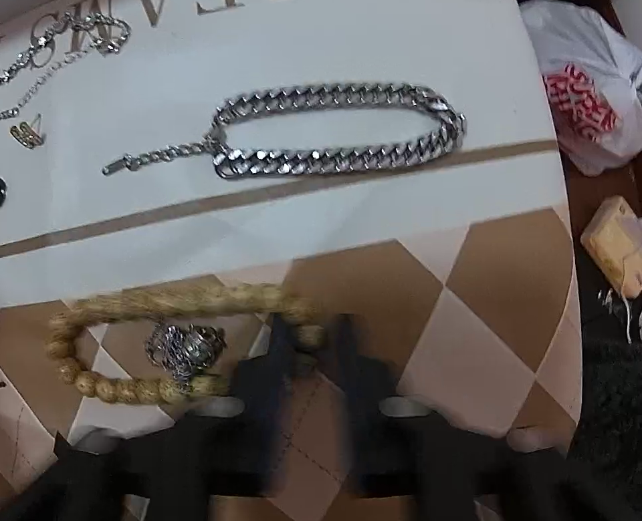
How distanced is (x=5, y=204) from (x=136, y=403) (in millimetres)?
95

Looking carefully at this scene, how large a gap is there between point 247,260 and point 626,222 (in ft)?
1.991

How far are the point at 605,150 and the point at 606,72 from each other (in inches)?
4.52

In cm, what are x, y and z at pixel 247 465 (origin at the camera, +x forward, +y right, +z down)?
(7.0, -1.3, 3.9)

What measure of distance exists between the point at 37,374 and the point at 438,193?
16.4 centimetres

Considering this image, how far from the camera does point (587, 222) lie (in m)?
0.576

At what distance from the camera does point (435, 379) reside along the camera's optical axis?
5.25 inches

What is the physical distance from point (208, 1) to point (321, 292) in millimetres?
116

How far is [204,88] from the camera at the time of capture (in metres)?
0.131

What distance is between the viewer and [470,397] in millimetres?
134

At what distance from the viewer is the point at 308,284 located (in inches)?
5.19

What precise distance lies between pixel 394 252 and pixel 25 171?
143mm

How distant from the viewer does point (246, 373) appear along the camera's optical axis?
93 millimetres

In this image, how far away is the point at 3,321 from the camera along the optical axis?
0.422 feet

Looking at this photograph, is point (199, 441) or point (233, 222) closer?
point (199, 441)

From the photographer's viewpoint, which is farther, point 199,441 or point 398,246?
point 398,246

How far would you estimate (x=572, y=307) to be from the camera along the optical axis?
13.6 centimetres

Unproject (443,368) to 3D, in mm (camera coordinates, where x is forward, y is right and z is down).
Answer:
(133, 42, 37)

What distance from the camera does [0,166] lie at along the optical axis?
0.129 meters

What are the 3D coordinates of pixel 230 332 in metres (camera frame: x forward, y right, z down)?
(0.131, -0.029, 0.024)
